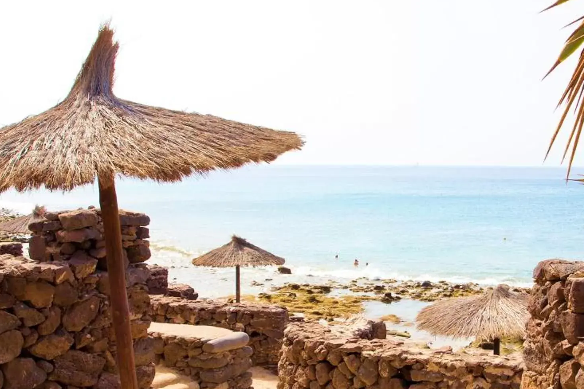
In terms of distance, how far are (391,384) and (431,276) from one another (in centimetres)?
2722

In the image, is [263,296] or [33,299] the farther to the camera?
[263,296]

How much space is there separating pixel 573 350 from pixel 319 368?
4.76m

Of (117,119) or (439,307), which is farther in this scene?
(439,307)

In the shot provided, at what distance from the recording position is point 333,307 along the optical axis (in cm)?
2342

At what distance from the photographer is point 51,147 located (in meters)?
5.24

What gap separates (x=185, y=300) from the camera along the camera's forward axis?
13.4 meters

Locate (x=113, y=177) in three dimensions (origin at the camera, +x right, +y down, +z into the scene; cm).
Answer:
(-128, -10, 514)

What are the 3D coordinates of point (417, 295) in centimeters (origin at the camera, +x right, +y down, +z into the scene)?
(531, 427, 2700)

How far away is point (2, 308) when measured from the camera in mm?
6300

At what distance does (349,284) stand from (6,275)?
2465 centimetres

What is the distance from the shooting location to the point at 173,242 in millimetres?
48721

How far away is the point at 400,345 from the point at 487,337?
7.89 ft

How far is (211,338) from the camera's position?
9.36 meters

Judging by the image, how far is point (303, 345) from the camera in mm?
9266

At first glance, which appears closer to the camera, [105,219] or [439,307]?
[105,219]

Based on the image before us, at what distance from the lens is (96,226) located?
7.01 meters

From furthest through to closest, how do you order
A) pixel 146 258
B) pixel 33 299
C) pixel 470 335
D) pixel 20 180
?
pixel 470 335, pixel 146 258, pixel 33 299, pixel 20 180

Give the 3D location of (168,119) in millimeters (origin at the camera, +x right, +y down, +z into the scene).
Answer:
(-988, -597, 5774)

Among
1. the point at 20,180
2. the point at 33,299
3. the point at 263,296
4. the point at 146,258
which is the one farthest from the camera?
the point at 263,296

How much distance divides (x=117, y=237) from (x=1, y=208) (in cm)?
6179

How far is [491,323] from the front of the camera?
10.6 metres

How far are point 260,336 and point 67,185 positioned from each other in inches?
318
